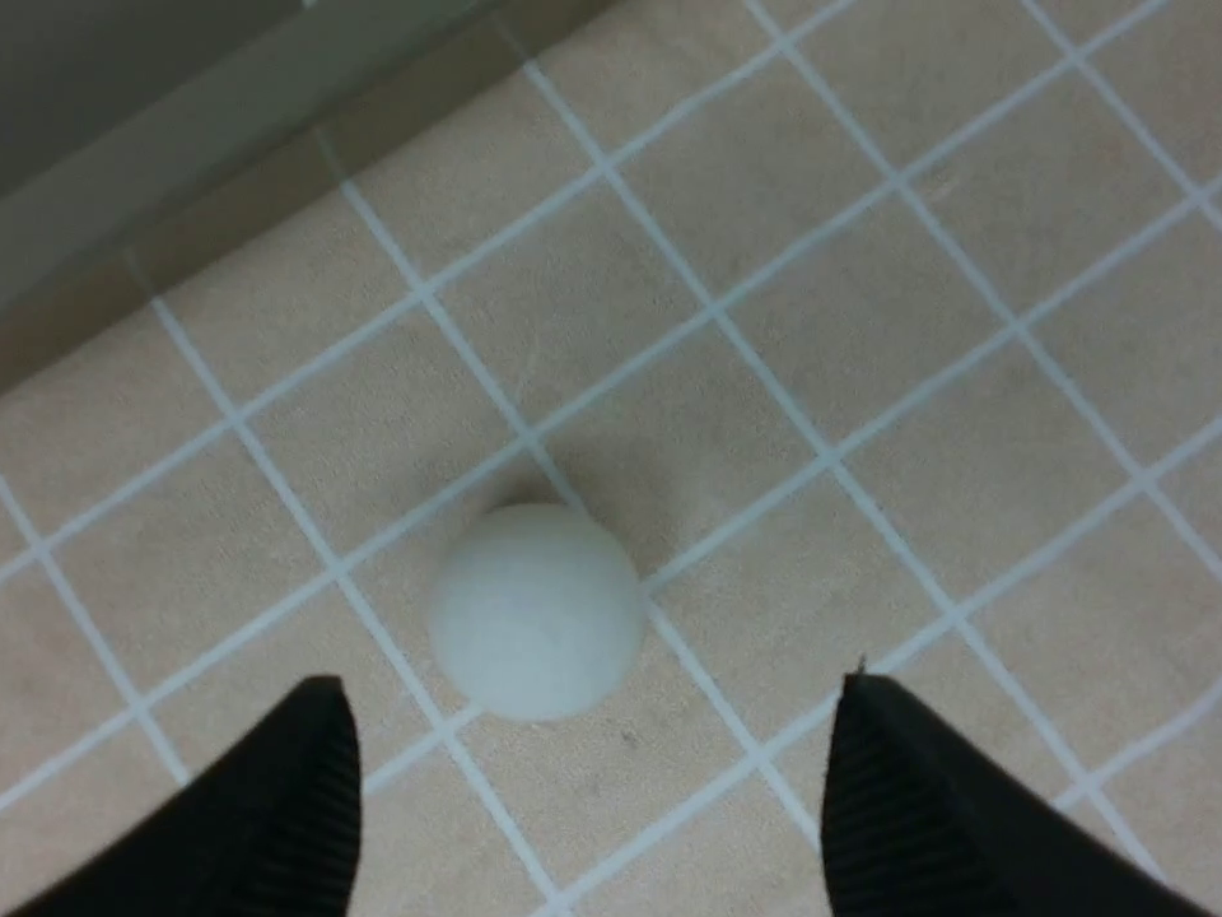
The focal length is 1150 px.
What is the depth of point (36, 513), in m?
0.237
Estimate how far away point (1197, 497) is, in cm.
22.8
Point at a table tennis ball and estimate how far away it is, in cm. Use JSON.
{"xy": [537, 622], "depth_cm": 19.2}
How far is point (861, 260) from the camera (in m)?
0.240
